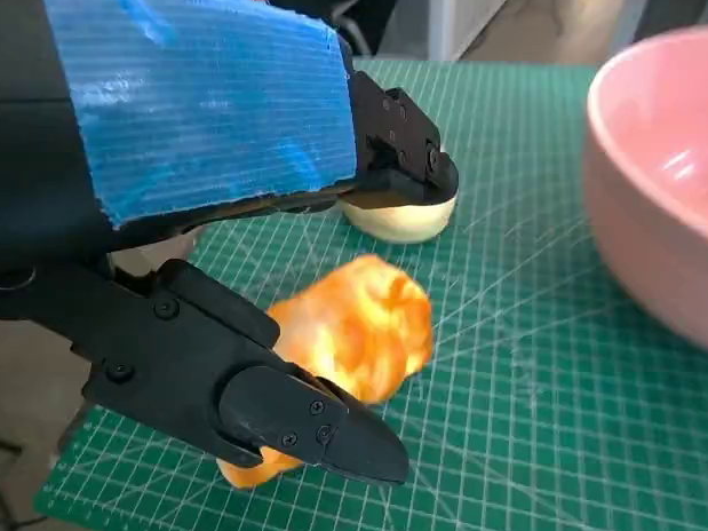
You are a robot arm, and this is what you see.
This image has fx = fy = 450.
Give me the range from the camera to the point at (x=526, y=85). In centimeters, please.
39.5 centimeters
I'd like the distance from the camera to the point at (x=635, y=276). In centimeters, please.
18.8 centimeters
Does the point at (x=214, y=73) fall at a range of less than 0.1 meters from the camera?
yes
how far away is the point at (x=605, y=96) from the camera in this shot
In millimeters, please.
209 millimeters
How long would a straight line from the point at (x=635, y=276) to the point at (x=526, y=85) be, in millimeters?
267 millimeters
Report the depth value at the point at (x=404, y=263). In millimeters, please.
270 millimeters
